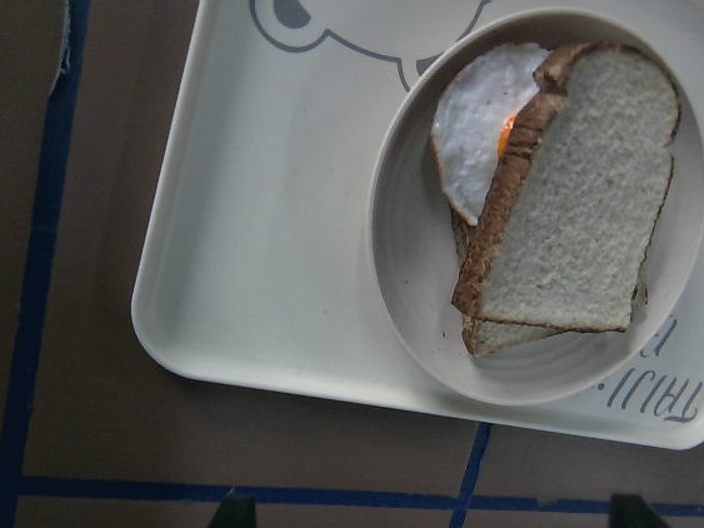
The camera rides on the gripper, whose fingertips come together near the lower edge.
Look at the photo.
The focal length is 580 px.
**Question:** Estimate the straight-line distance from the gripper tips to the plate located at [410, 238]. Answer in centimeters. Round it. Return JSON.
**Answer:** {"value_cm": 16}

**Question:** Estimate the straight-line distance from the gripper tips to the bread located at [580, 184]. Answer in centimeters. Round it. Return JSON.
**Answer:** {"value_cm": 17}

